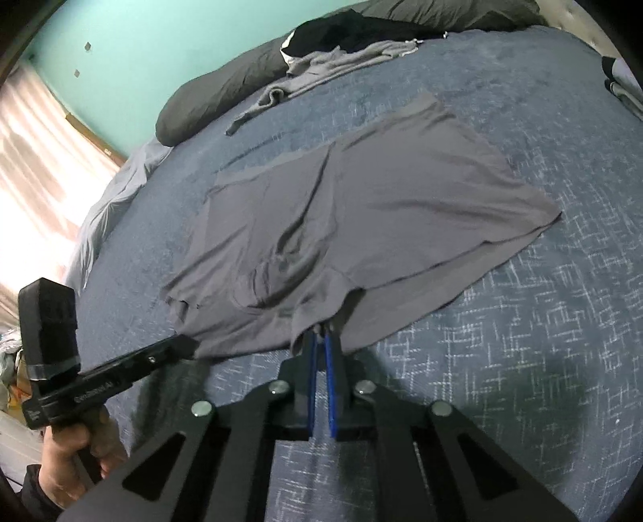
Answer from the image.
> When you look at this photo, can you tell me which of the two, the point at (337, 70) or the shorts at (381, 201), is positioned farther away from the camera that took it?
The point at (337, 70).
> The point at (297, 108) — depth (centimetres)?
Approximately 43.6 centimeters.
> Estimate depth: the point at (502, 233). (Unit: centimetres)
Approximately 13.3 centimeters.
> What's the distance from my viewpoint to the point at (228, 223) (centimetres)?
Approximately 29.1 centimeters.
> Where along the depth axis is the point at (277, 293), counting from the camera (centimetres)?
Approximately 18.5 centimeters.
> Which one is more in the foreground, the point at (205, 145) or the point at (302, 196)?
The point at (302, 196).
